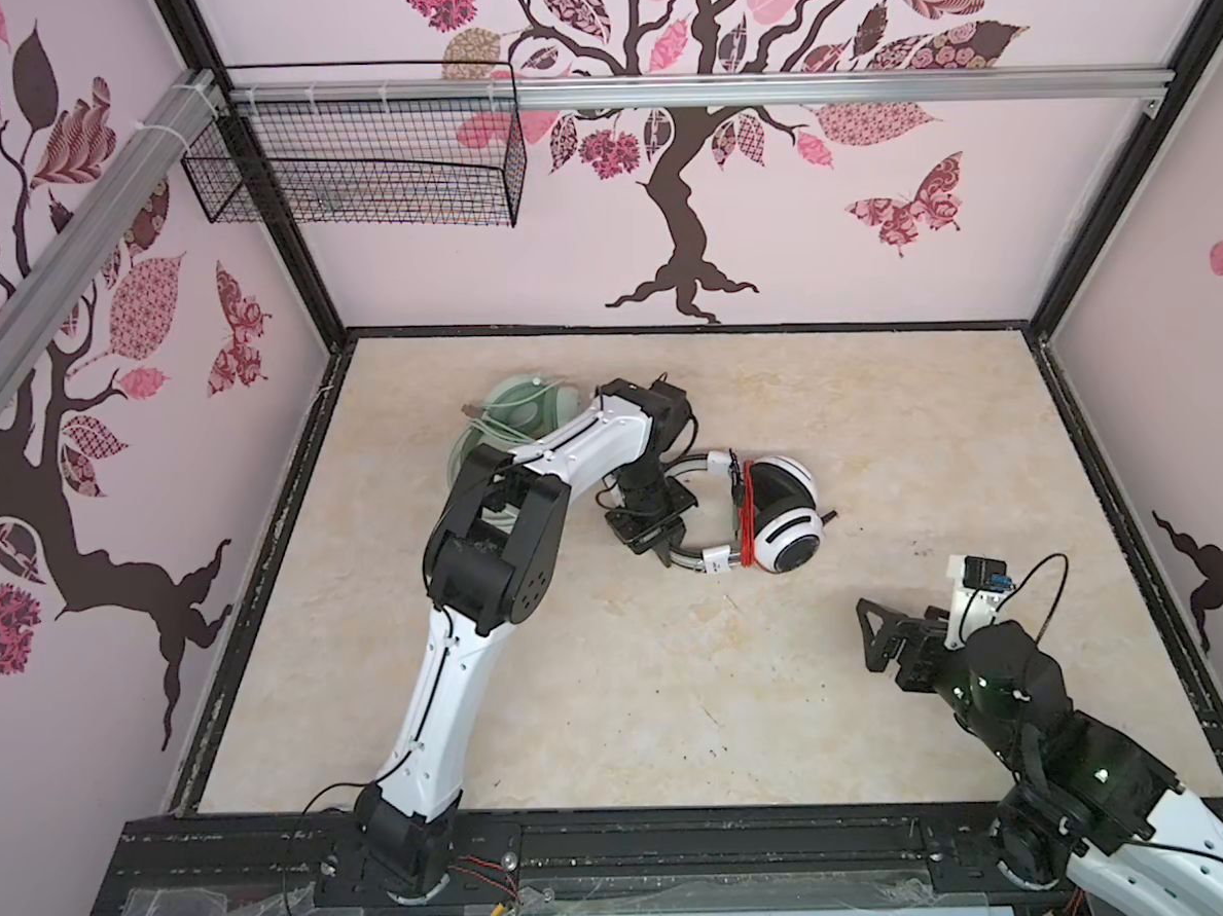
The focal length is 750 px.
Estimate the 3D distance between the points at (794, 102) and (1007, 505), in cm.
61.6
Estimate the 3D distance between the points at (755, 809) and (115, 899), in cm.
64.6
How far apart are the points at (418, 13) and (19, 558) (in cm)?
69.2
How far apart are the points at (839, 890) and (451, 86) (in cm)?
100.2
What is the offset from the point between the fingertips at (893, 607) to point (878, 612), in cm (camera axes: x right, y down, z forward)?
-3.6, -1.4, -6.9
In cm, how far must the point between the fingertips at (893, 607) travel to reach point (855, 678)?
12.0
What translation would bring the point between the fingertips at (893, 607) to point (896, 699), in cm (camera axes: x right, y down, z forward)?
1.7, 11.9, 4.2
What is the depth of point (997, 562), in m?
0.71
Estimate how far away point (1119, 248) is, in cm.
110.3
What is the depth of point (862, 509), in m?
1.02
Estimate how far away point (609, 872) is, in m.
0.76
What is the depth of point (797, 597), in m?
0.94
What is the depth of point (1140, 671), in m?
0.89
